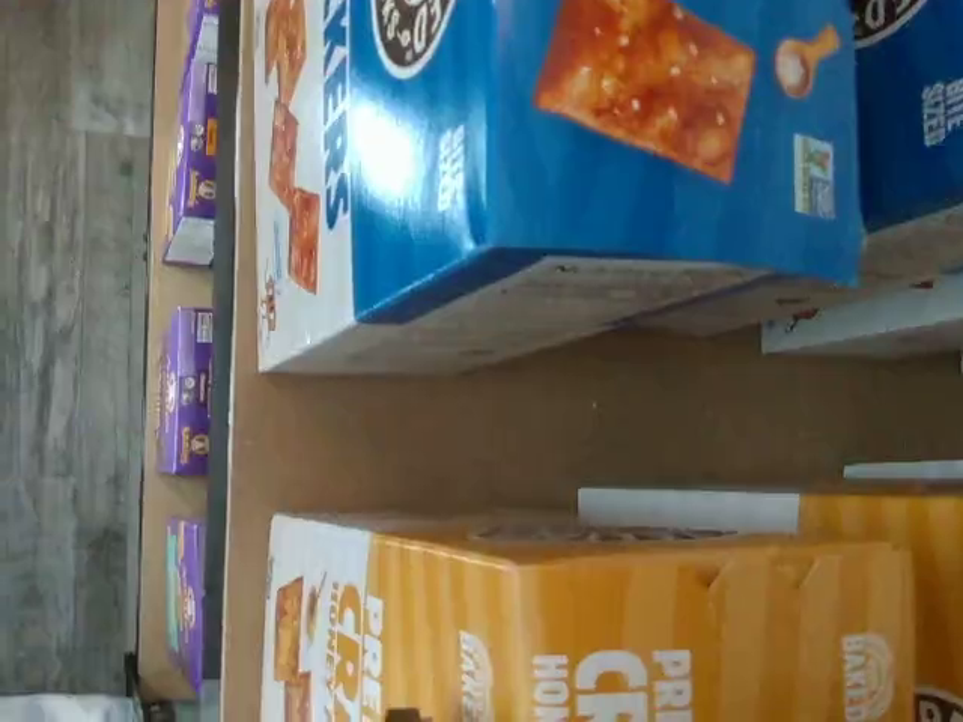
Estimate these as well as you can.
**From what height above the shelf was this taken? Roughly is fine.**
approximately 33 cm

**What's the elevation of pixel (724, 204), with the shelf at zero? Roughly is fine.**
approximately 22 cm

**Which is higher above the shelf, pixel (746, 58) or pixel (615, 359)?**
pixel (746, 58)

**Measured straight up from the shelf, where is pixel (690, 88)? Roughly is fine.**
approximately 22 cm

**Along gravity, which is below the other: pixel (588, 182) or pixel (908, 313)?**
pixel (908, 313)

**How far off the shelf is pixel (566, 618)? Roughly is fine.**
approximately 22 cm

